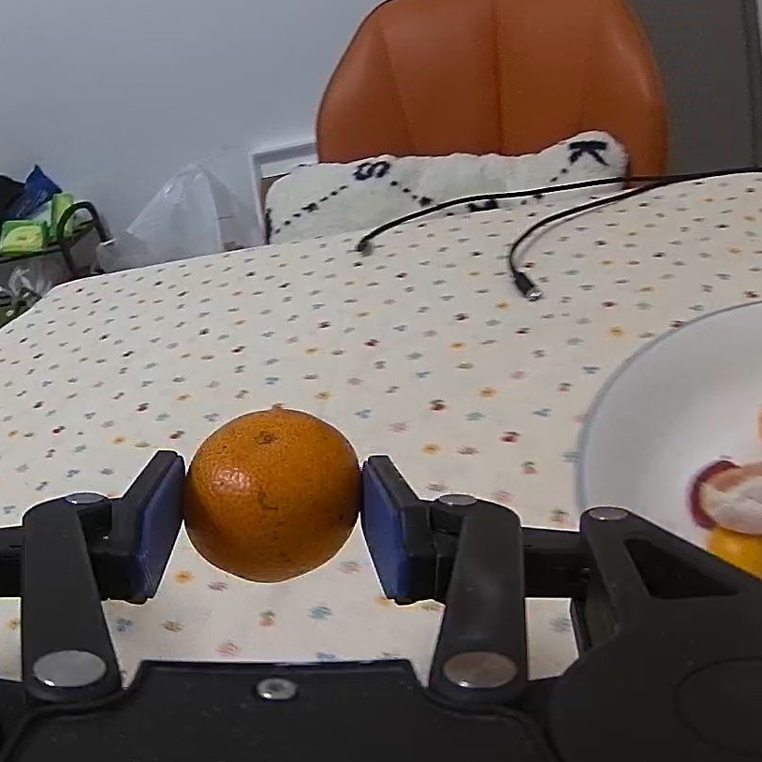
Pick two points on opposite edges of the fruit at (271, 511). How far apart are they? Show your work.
Physical span ≈ 3.4 cm
Endpoints: (271, 409), (271, 581)
Span in pixels = 581 − 409 = 172 px
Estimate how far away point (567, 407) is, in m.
0.306
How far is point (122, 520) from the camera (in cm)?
10.1
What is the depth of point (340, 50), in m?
1.668
